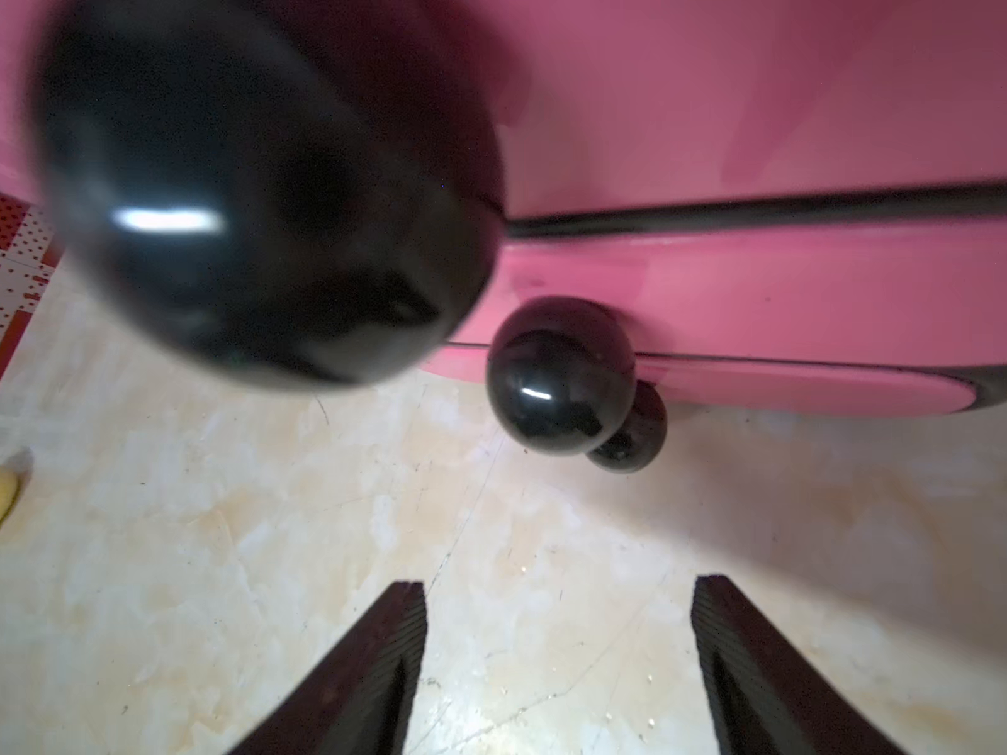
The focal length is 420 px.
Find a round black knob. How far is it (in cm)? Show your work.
Location: (559, 357)
Edges: (486, 375), (633, 375)
Span in the image = 633 - 486 = 147 px
Actual span: about 3.1 cm
Distance from the camera = focal length * actual span / span in the image = 420 * 3.1 / 147 = 8.9 cm
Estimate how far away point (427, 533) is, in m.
0.20
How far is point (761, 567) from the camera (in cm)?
14.8
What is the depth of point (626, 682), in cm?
15.5
